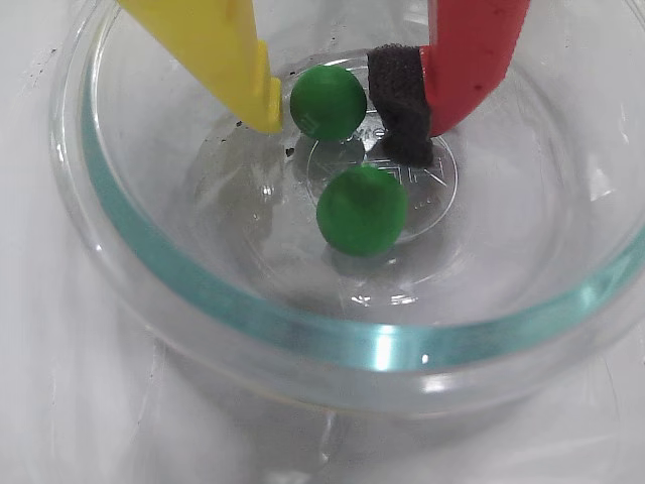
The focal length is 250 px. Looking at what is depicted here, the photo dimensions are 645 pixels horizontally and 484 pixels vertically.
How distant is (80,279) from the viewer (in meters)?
0.11

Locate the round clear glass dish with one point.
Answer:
(112, 251)
